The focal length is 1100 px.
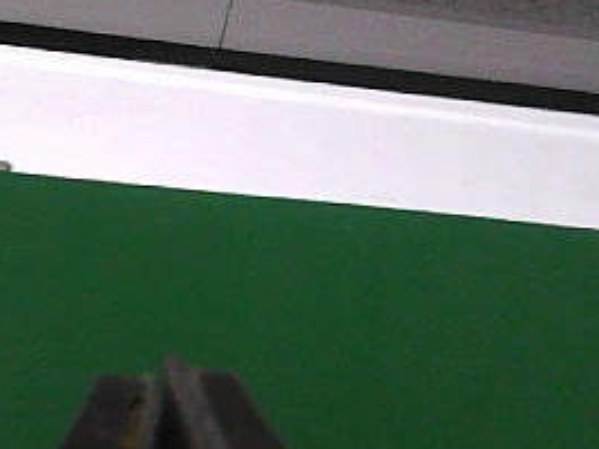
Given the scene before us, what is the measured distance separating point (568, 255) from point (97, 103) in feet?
0.819

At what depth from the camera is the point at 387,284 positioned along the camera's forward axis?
0.415 metres

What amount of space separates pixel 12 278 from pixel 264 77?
27.3 centimetres

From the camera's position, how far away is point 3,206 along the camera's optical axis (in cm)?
39.6

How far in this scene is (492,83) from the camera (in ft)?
2.105

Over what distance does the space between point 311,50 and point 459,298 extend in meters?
0.238

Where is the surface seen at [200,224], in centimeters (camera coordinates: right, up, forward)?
(-3.7, 0.0, 41.5)

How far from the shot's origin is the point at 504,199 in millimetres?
587

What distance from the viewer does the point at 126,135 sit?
552 mm

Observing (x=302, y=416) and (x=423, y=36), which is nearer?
(x=302, y=416)

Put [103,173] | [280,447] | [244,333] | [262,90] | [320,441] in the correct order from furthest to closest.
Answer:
1. [262,90]
2. [103,173]
3. [244,333]
4. [320,441]
5. [280,447]

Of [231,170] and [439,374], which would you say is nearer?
[439,374]

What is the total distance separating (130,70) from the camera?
592mm

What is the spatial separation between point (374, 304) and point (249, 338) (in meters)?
0.052

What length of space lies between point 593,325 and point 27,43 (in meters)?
0.332

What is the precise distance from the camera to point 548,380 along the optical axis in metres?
0.398

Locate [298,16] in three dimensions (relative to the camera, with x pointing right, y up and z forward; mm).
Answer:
(-1, 112, 597)

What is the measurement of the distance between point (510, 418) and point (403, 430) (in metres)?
0.039

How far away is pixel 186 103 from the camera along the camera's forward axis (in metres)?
0.582

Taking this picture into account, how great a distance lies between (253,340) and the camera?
1.244ft

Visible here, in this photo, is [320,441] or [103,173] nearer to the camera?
[320,441]

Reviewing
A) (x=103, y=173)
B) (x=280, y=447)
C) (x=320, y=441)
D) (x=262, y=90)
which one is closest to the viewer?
(x=280, y=447)

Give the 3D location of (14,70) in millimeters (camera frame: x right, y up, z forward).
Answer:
(-150, 82, 569)
